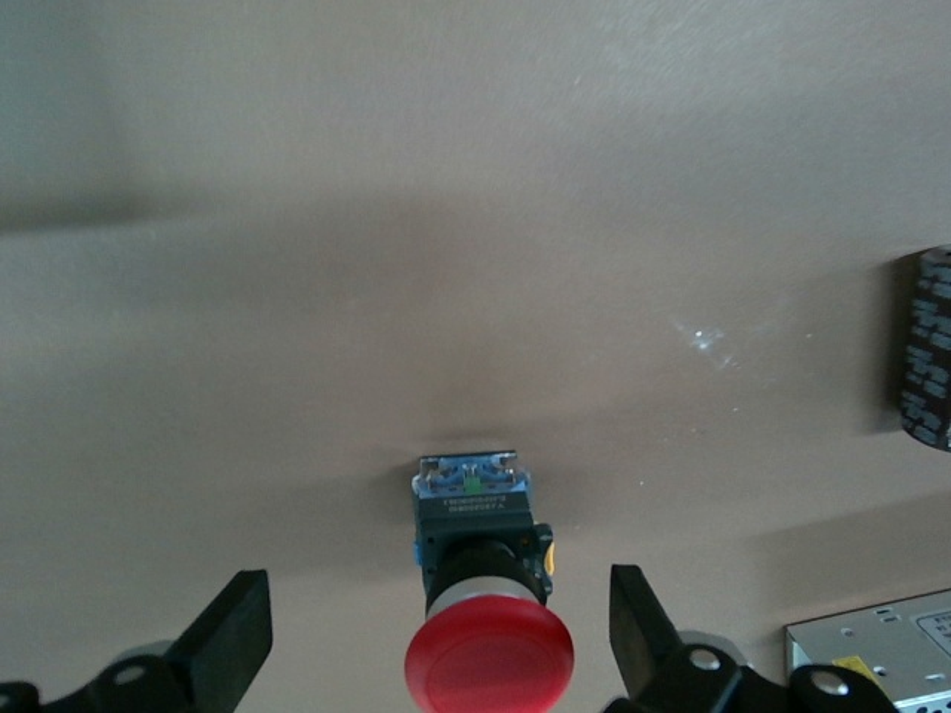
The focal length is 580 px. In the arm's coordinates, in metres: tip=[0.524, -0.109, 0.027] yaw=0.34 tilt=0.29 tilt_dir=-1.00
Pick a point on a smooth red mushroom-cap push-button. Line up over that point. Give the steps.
Smooth red mushroom-cap push-button: at (488, 669)
Going straight down, the gripper lands at: (444, 580)
Error right in the picture ≈ 0.010 m
Error up in the picture ≈ 0.009 m (measured in the arm's xy plane; from this camera angle, the point appears below the landing spot)
Picture right, in the arm's axes = (cos(yaw), sin(yaw)) = (cos(0.34), sin(0.34)) = (0.943, 0.333)
Picture up, in the arm's axes = (-sin(yaw), cos(yaw)) = (-0.333, 0.943)
Move = error right * picture right + error up * picture up = 0.010 * (0.943, 0.333) + 0.009 * (-0.333, 0.943) = (0.006, 0.012) m
Goal = tip + move = (0.524, -0.109) + (0.006, 0.012) = (0.530, -0.097) m
Distance to move = sqrt(0.006^2 + 0.012^2) = 0.013 m
Lined up to begin with (within 0.02 m)? 0.013 < 0.02, so yes
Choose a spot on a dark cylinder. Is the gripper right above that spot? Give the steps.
Dark cylinder: at (929, 348)
Going straight down, the gripper lands at: (444, 580)
Error right in the picture ≈ 0.155 m
Error up in the picture ≈ 0.054 m
Picture right, in the arm's axes = (cos(yaw), sin(yaw)) = (cos(0.34), sin(0.34)) = (0.943, 0.333)
Picture up, in the arm's axes = (-sin(yaw), cos(yaw)) = (-0.333, 0.943)
Move = error right * picture right + error up * picture up = 0.155 * (0.943, 0.333) + 0.054 * (-0.333, 0.943) = (0.128, 0.103) m
Goal = tip + move = (0.524, -0.109) + (0.128, 0.103) = (0.652, -0.006) m
Distance to move = sqrt(0.128^2 + 0.103^2) = 0.164 m
Lined up (within 0.02 m)? 0.164 >= 0.02, so no
